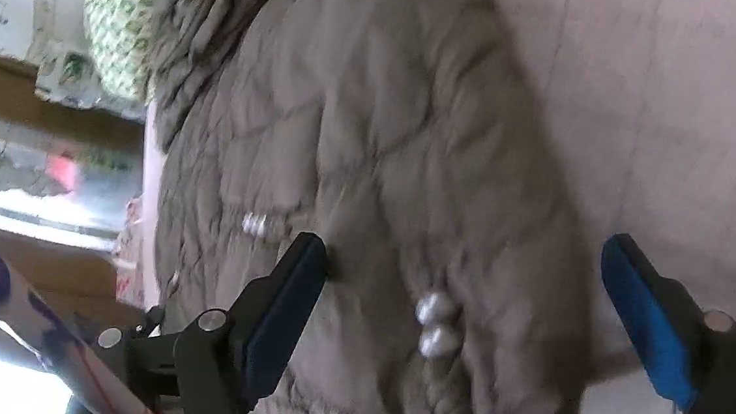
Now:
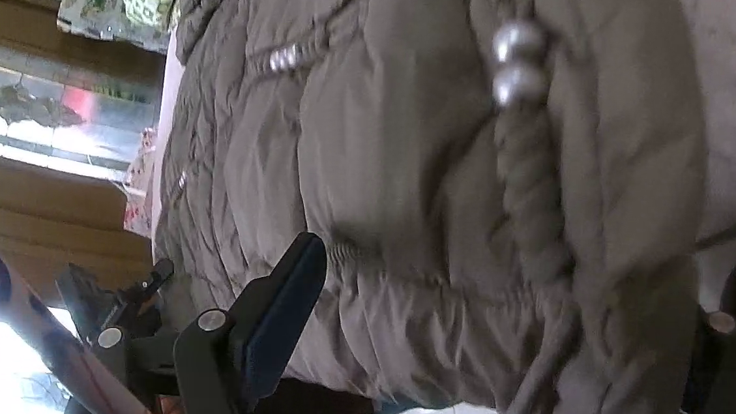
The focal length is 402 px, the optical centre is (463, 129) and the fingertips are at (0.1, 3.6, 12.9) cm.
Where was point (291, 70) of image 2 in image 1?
[261, 238]
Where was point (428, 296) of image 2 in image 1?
out of view
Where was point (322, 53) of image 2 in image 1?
[288, 241]
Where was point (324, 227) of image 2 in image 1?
[310, 385]
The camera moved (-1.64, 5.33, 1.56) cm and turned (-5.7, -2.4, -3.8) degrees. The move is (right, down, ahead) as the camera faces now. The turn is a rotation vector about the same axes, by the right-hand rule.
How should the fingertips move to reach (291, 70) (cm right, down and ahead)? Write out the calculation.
Match in image 1: (261, 238)
Lens distortion: too large to triangulate
Depth by eye ≈ 15.7 cm
Right of the camera ≈ -7.3 cm
Down from the camera ≈ -2.5 cm
From the fingertips = (right, down, depth) - fingertips = (-7.3, -2.5, 15.7) - (0.1, 3.6, 12.9) = (-7.4, -6.1, 2.8) cm
Would the fingertips close on that exact spot? no
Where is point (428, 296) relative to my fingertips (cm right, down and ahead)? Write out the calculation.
Match in image 1: out of view, so can't triangulate
Depth by eye ≈ 9.5 cm
Right of the camera ≈ -0.9 cm
Down from the camera ≈ 4.2 cm
From the fingertips = (right, down, depth) - fingertips = (-0.9, 4.2, 9.5) - (0.1, 3.6, 12.9) = (-1.0, 0.6, -3.4) cm
Would the fingertips close on that exact spot? maybe
